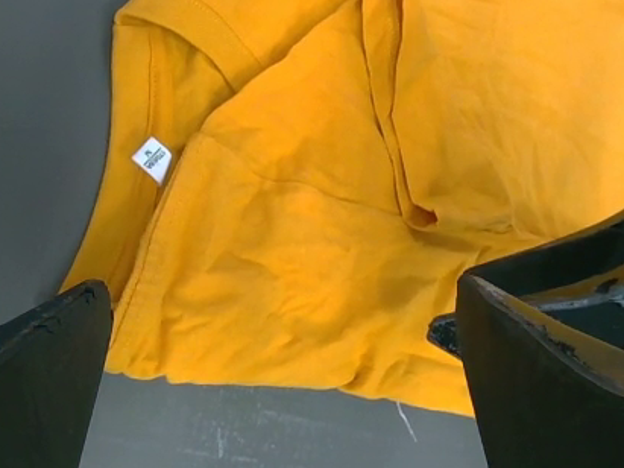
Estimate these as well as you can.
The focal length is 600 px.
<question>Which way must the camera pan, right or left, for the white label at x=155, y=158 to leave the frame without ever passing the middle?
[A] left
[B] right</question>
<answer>[B]</answer>
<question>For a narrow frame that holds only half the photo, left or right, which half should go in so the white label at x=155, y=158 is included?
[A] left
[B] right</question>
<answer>[A]</answer>
